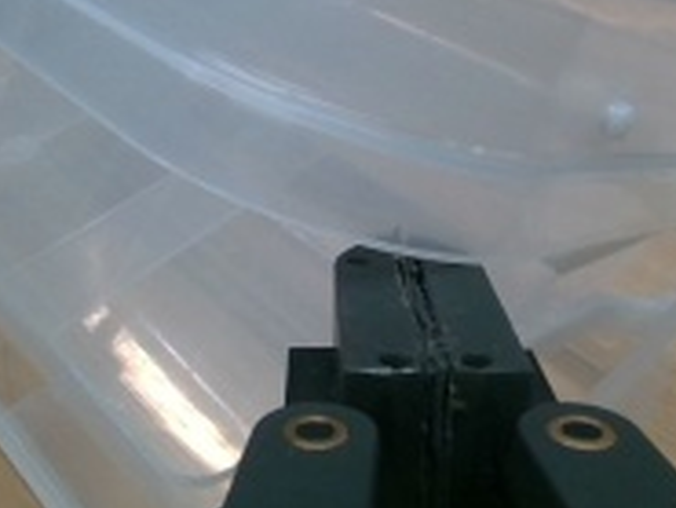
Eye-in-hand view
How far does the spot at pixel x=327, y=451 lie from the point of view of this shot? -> About 7.1 cm.
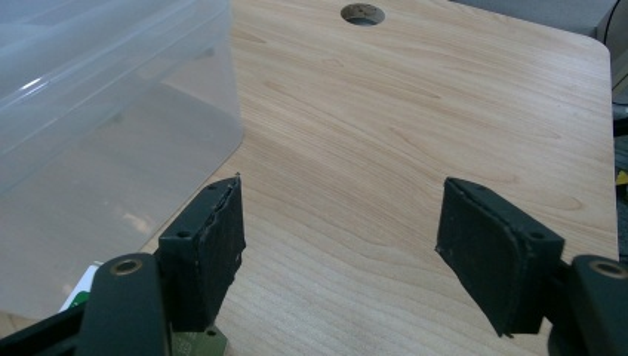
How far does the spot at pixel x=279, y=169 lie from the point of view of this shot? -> About 23.1 cm.
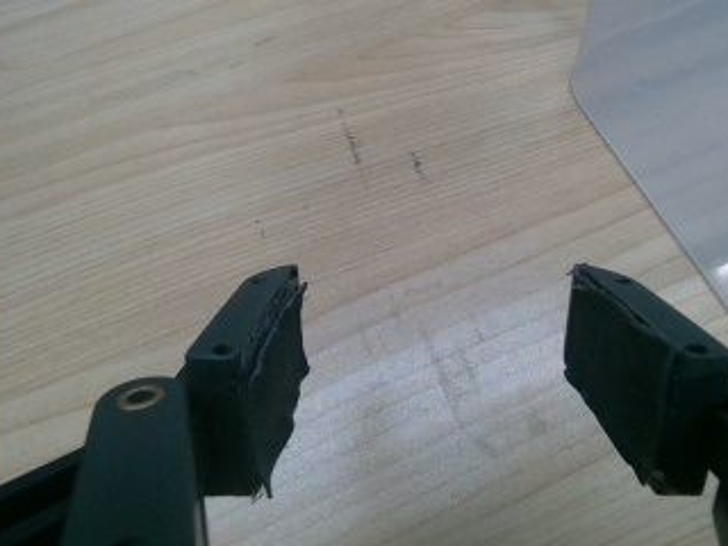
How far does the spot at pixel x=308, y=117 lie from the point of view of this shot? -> About 20.6 cm.
